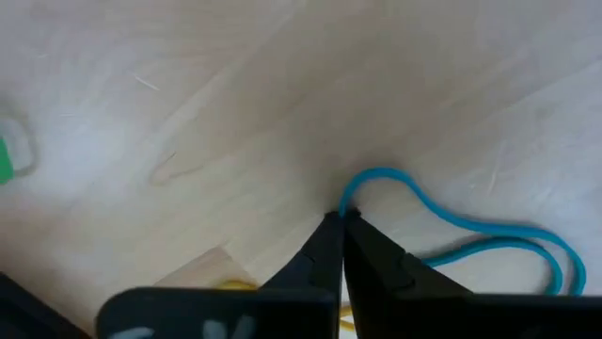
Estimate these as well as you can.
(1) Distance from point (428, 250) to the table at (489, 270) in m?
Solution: 0.023
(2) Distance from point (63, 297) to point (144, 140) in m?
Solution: 0.101
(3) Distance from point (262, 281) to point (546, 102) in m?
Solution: 0.111
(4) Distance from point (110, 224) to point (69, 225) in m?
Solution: 0.019
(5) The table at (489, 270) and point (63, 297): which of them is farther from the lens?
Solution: point (63, 297)
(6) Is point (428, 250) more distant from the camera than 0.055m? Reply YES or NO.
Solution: YES
